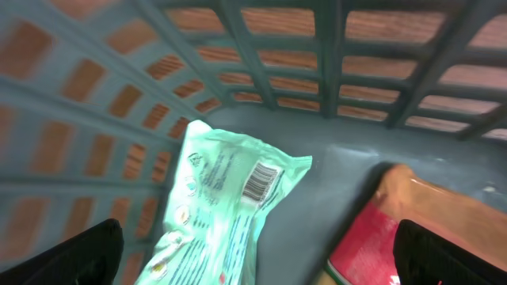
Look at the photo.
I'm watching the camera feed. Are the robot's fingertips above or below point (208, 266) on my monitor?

above

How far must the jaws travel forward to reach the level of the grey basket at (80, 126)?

approx. 4 centimeters

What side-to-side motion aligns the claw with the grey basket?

8 centimeters left

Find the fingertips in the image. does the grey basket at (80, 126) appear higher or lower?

higher

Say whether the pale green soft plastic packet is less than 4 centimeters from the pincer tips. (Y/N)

N

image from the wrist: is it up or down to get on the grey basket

up

